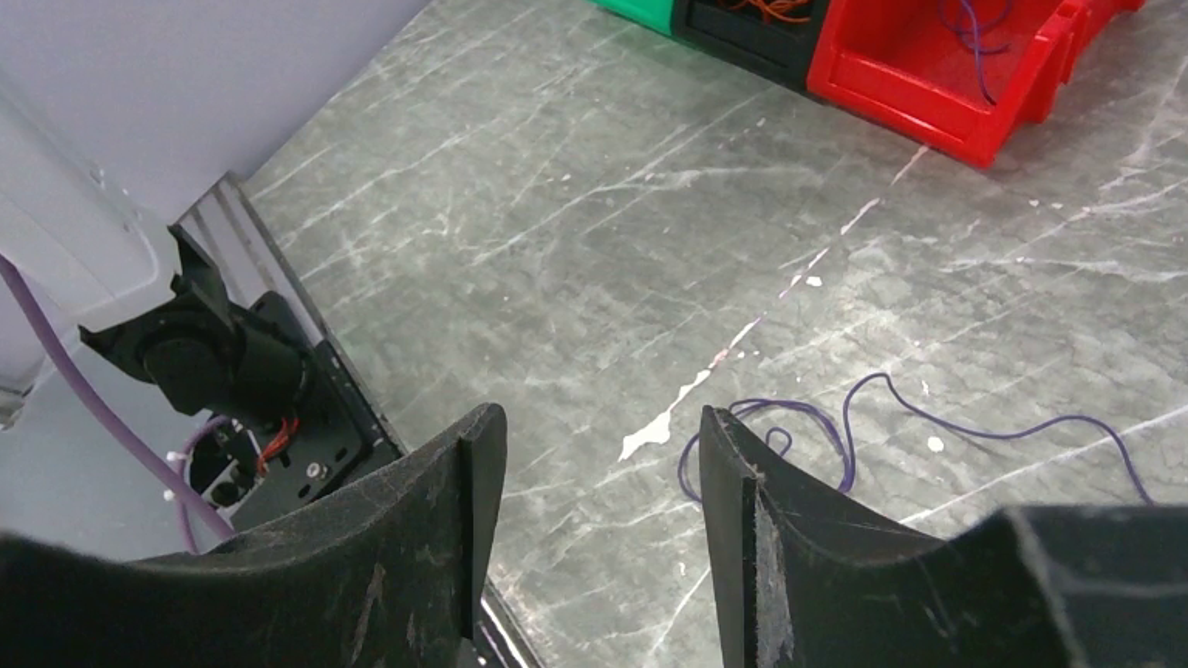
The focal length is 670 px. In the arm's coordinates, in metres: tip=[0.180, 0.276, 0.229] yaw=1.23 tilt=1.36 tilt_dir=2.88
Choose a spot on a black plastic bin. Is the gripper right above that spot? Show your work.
Black plastic bin: pixel (768, 47)
Spot straight below the gripper: (777, 565)
Gap right in the picture ≈ 0.032 m
Gap up in the picture ≈ 0.307 m
Picture right, in the arm's axes = (cos(yaw), sin(yaw)) = (cos(1.23), sin(1.23)) = (0.334, 0.942)
Picture up, in the arm's axes = (-sin(yaw), cos(yaw)) = (-0.942, 0.334)
Move = gap right × picture right + gap up × picture up = 0.032 × (0.334, 0.942) + 0.307 × (-0.942, 0.334) = (-0.279, 0.133) m
Goal = tip + move = (0.180, 0.276) + (-0.279, 0.133) = (-0.099, 0.409) m
Length of the move = √((-0.279)² + 0.133²) = 0.309 m
Lined up (within 0.02 m)? 0.309 ≥ 0.02, so no
